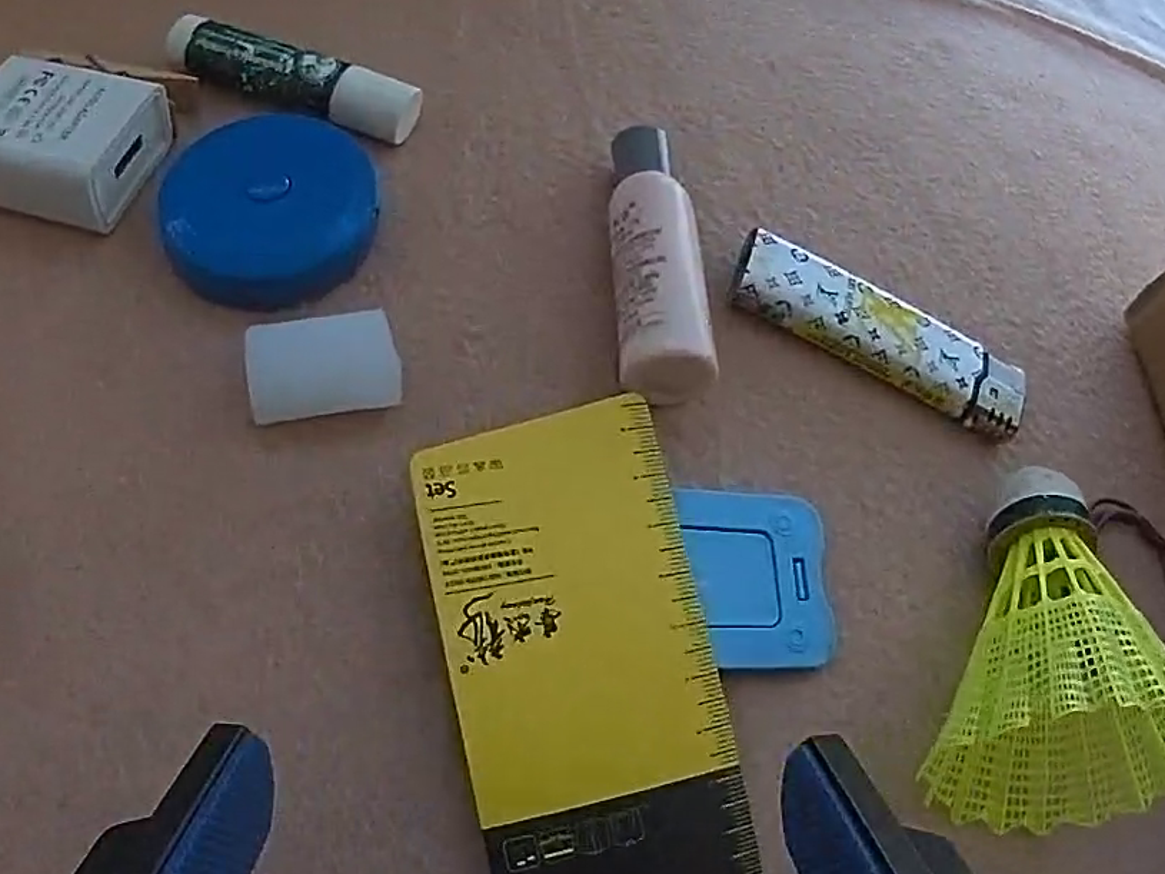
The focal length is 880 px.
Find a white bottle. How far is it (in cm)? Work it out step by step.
Position in the image: (653, 228)
Endpoints: (613, 267), (700, 261)
Apparent size = √((700 − 613)² + (267 − 261)²) = 87 px
Physical size ≈ 1.9 cm
Distance from the camera = focal length × physical size ÷ apparent size = 880 × 1.9 ÷ 87 = 19.2 cm
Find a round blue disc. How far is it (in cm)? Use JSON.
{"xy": [273, 202], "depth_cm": 17.6}
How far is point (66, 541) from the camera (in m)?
0.15
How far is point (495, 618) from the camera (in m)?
0.15
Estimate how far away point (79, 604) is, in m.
0.15
